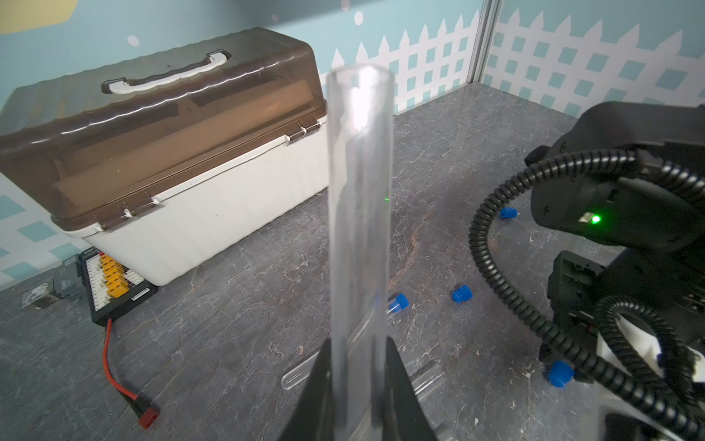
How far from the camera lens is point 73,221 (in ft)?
0.791

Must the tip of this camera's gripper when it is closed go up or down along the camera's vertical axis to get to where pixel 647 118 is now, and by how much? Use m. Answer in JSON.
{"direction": "up", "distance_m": 0.094}

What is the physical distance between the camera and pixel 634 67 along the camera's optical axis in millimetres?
496

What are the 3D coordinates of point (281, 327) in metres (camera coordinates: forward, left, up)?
(0.299, 0.091, -0.129)

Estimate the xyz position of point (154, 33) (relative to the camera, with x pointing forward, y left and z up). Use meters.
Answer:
(0.345, 0.285, 0.237)

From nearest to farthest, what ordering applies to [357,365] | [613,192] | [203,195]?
[357,365], [613,192], [203,195]

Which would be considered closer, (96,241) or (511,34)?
(96,241)

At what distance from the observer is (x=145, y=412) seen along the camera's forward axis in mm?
247

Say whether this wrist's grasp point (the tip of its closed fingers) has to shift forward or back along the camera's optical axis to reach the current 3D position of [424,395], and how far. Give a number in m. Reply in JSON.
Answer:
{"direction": "forward", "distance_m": 0.150}

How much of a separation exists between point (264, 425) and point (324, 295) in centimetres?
13.3

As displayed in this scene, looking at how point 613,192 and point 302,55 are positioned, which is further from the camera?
point 302,55

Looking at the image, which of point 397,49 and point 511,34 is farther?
point 511,34

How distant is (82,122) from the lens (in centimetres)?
21.9

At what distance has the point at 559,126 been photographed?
54.3cm

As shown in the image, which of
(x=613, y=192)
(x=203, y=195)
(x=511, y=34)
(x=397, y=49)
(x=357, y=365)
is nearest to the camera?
(x=357, y=365)

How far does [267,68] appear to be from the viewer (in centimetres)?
28.9

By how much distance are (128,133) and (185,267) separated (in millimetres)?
179

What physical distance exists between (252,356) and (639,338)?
0.332m

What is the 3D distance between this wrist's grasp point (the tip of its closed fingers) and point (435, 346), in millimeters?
217

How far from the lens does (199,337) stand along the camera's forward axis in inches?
11.77

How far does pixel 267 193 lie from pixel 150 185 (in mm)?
135

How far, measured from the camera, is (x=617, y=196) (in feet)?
0.400

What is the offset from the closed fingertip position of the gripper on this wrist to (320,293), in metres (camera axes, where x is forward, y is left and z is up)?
(0.230, 0.048, -0.047)

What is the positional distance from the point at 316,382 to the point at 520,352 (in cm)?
29.2

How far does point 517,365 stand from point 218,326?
34.4cm

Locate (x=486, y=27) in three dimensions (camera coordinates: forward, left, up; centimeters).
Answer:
(67.5, -35.5, 48.0)

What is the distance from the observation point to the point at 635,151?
11.2 centimetres
